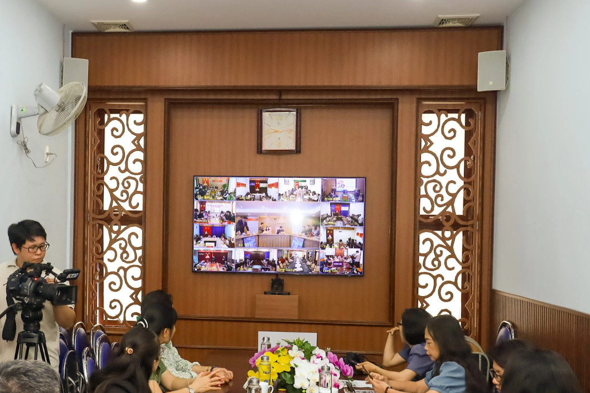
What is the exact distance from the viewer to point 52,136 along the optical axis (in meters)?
5.20

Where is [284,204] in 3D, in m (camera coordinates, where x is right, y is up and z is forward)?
(-0.11, -0.08, 5.90)

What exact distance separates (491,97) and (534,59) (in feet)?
2.77

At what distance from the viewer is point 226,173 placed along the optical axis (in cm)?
600

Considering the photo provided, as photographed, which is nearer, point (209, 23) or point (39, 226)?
point (39, 226)

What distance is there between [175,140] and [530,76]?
120 inches

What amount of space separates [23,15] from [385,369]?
148 inches

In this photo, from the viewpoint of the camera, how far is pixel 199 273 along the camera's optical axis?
5.88 m

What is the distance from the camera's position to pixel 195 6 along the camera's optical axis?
5217 mm

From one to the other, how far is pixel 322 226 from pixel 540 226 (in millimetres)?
1854

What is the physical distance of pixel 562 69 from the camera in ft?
14.8

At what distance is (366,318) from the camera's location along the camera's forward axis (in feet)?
19.3

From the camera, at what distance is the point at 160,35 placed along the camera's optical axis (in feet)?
19.0

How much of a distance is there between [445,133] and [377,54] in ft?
3.02

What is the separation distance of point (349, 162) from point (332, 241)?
2.44 feet

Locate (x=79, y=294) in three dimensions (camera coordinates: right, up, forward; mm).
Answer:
(-2017, -918, 5727)

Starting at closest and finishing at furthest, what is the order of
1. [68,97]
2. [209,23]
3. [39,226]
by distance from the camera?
1. [39,226]
2. [68,97]
3. [209,23]

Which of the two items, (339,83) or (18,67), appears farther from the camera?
(339,83)

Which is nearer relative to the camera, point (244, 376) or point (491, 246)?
point (244, 376)

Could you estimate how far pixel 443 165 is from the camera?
5878 mm

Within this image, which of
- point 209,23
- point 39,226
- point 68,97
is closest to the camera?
point 39,226

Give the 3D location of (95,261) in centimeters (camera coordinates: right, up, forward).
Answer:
(-187, -61, 578)

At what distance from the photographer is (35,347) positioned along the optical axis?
3.57 metres
